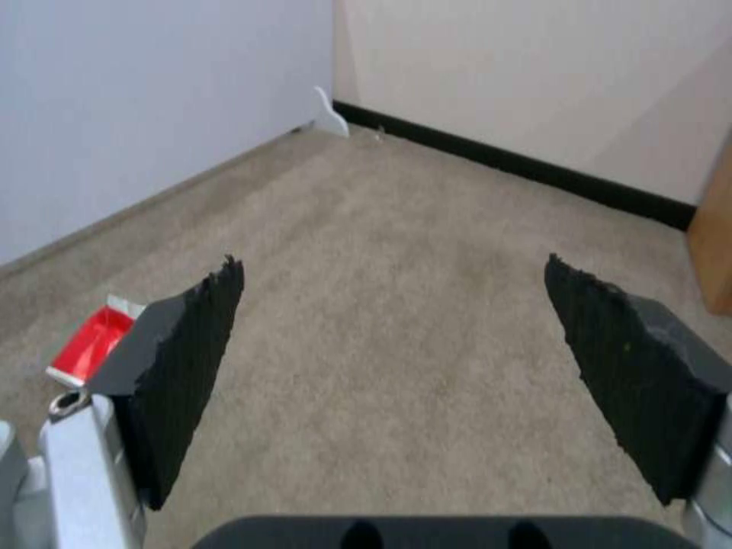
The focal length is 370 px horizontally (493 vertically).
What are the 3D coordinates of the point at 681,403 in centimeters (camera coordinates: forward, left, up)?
(7.7, -6.5, -2.0)

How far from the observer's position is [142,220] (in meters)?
0.826

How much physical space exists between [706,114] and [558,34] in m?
0.363

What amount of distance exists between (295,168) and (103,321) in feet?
2.064

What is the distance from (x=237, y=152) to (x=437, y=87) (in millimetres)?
633

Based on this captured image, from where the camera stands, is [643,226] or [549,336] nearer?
[549,336]

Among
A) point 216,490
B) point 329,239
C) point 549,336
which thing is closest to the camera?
point 216,490

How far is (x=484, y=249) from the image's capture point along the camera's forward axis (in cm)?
84.3

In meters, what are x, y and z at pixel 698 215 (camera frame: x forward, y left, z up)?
(0.909, -0.815, 0.108)

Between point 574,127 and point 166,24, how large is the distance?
1034 mm

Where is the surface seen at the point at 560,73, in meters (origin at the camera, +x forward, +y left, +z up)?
(0.989, -0.516, 0.403)

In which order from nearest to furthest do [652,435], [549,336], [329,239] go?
[652,435] < [549,336] < [329,239]

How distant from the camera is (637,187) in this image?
1000 mm

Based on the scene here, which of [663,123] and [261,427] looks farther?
[663,123]

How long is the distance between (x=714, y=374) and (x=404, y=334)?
22.21 inches

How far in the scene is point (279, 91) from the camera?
1.137 m

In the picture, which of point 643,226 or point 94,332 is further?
point 643,226

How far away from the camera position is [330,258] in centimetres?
77.7

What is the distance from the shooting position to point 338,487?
44.6cm

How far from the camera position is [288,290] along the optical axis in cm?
69.4

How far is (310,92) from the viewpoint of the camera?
1.265 metres

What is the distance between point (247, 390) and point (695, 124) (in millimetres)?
1094

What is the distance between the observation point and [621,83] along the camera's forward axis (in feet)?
3.048
